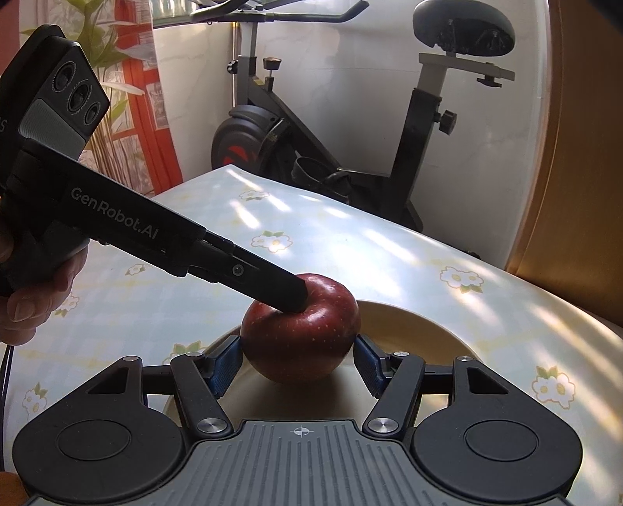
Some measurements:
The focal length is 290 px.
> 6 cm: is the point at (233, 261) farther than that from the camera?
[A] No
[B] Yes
B
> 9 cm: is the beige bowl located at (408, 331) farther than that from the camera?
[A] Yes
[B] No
A
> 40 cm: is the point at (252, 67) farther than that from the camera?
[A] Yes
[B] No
A
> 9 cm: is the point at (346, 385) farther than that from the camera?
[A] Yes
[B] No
A
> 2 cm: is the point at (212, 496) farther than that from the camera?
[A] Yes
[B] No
A
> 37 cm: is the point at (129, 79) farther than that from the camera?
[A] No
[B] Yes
B
